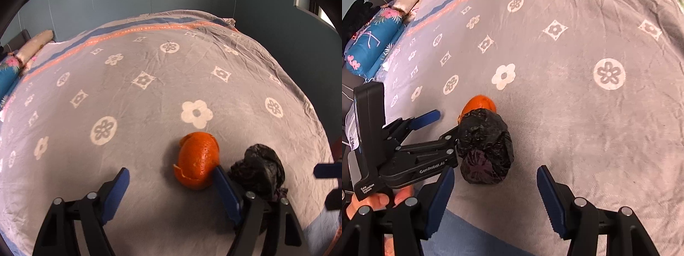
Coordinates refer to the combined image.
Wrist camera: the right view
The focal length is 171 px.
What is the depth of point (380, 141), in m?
0.134
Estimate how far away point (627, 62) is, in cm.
15.3
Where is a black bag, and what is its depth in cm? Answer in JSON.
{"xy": [485, 151], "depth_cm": 17.3}
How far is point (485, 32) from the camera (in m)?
0.335
